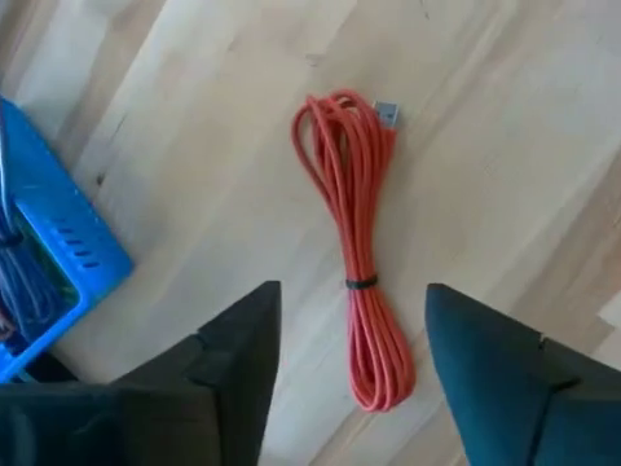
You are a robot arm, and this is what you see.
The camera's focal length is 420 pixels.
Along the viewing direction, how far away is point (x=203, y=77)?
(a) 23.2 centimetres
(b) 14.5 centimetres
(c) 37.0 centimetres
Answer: (a) 23.2 centimetres
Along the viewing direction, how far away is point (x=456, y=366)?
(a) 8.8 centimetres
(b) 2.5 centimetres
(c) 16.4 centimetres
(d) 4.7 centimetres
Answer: (a) 8.8 centimetres
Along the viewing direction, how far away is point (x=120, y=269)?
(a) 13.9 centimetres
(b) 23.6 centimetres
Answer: (b) 23.6 centimetres
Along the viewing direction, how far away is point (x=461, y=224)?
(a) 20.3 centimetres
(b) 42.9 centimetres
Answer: (a) 20.3 centimetres
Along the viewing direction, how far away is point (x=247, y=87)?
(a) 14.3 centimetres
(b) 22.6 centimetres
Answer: (b) 22.6 centimetres
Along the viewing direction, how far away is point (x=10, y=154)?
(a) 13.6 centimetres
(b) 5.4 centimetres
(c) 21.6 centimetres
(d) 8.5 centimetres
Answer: (c) 21.6 centimetres
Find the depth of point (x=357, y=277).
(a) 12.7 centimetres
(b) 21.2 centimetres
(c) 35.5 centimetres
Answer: (b) 21.2 centimetres
